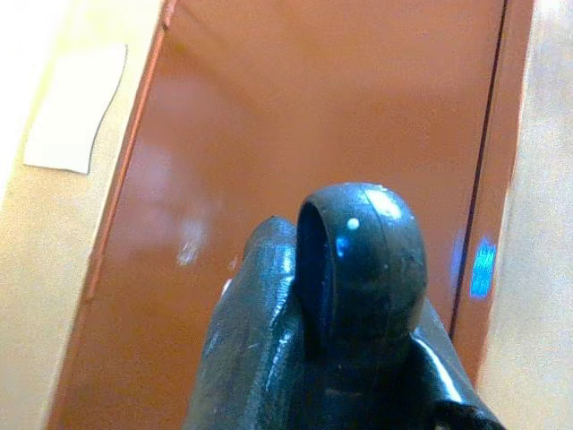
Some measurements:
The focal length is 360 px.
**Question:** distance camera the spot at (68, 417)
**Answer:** Depth: 88.5 cm.

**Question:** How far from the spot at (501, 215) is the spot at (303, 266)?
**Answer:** Somewhere around 55.2 cm.

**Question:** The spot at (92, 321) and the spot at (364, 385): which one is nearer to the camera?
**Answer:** The spot at (364, 385).

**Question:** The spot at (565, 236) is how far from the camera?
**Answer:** I'd say 49.1 cm.

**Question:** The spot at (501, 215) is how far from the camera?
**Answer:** It's 52.1 cm away.

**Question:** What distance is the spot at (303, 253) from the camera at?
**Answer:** Around 6.4 cm.

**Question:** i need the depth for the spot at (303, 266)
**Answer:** 6.4 cm or so.

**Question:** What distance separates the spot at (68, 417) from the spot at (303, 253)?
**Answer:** Roughly 110.6 cm in a straight line.

